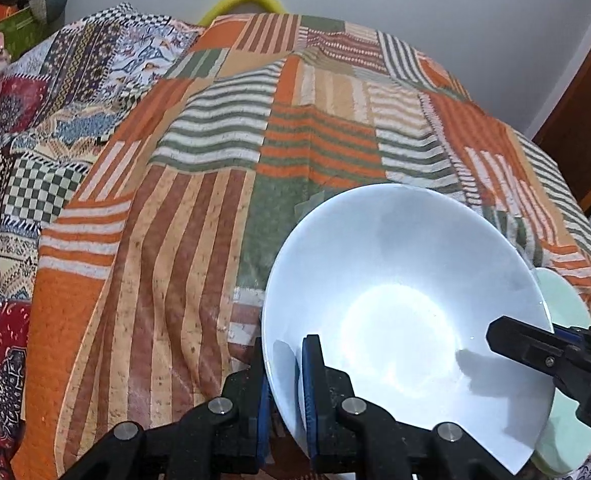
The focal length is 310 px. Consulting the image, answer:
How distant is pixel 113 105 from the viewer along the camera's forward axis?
1.629 ft

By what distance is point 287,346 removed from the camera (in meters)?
0.112

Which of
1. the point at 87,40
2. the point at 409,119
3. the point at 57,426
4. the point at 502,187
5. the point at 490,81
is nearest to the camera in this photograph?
the point at 57,426

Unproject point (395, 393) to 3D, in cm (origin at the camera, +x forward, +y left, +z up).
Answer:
(13.7, -5.1, -7.6)

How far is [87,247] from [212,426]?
216mm

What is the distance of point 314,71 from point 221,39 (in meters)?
0.287

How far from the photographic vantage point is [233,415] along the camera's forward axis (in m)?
0.069

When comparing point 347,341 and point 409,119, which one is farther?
point 409,119

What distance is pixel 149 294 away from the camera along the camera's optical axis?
0.162 meters

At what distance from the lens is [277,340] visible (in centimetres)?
10.6

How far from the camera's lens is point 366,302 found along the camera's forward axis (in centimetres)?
15.8

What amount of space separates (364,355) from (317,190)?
14.0 cm

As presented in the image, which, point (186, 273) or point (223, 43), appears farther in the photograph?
point (223, 43)

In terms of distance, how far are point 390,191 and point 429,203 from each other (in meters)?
0.024

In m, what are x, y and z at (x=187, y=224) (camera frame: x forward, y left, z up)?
(0.210, 0.076, 0.012)

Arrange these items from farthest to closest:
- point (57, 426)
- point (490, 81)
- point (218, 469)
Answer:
point (490, 81)
point (57, 426)
point (218, 469)

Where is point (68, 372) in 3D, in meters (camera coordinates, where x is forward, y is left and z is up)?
(0.141, 0.141, -0.078)

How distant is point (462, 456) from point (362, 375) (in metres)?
0.092

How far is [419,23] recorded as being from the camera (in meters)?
1.239

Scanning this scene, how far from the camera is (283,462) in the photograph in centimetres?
11.9

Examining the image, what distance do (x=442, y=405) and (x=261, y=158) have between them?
223mm

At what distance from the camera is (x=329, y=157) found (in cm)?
27.3
